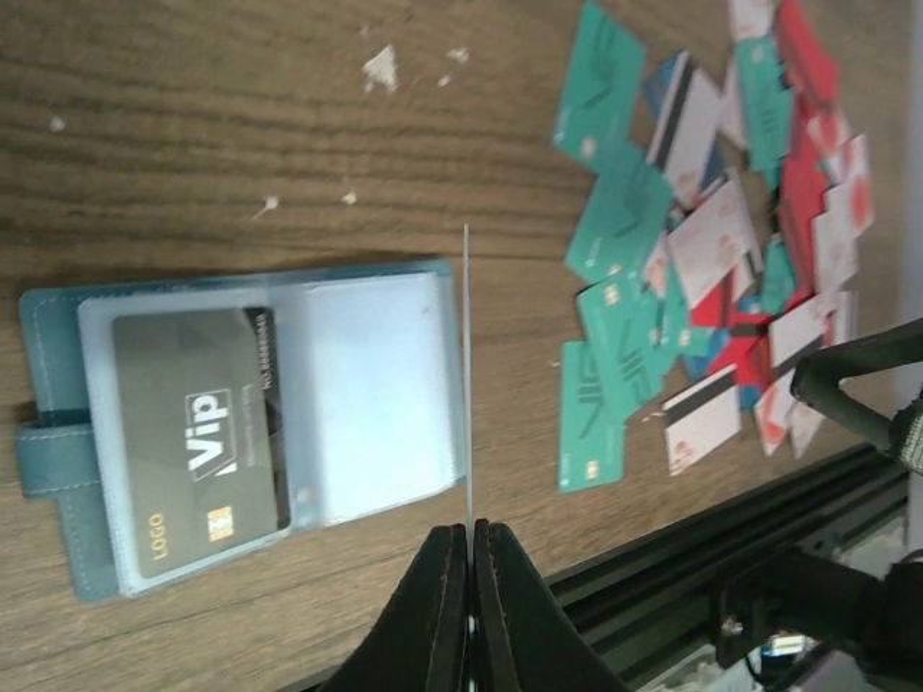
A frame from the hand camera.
1. distance from the little teal strap located at (55, 457) to the black card located at (196, 371)?
[1] 6.8 centimetres
[2] 4.7 centimetres
[2] 4.7 centimetres
2. What size is the black card along its longest edge?
[1] 8.5 centimetres
[2] 17.6 centimetres
[1] 8.5 centimetres
3. Please check if the black card's width goes beyond 12 centimetres.
[1] No
[2] Yes
[1] No
4. Report the depth value at the little teal strap located at (55, 457).
[1] 11.0 centimetres
[2] 7.1 centimetres
[3] 16.9 centimetres
[3] 16.9 centimetres
5. If I'm looking through this camera, how far away is the black card?
[1] 4.7 centimetres
[2] 9.4 centimetres
[3] 18.9 centimetres
[3] 18.9 centimetres
